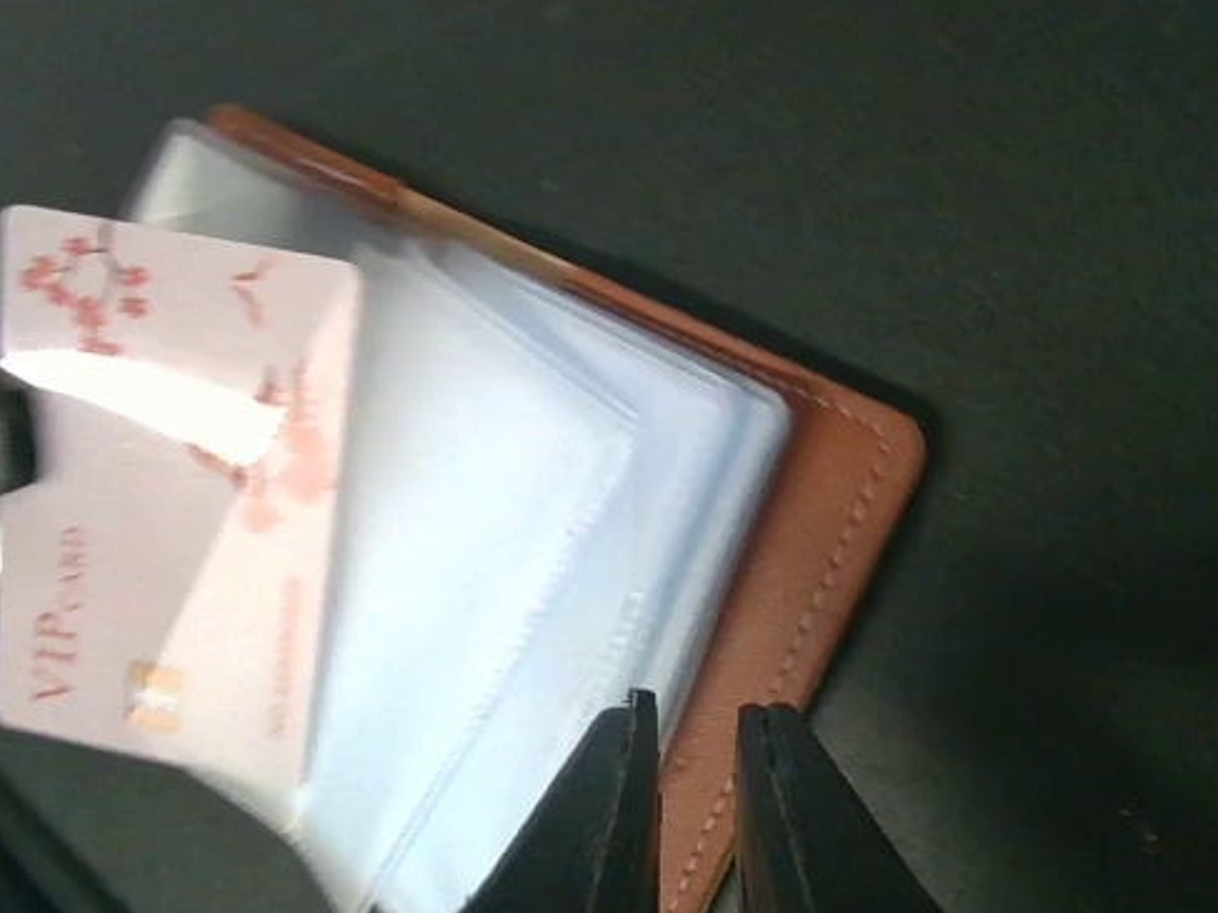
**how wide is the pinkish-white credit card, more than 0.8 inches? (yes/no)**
yes

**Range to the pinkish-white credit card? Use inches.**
Its depth is about 5.7 inches.

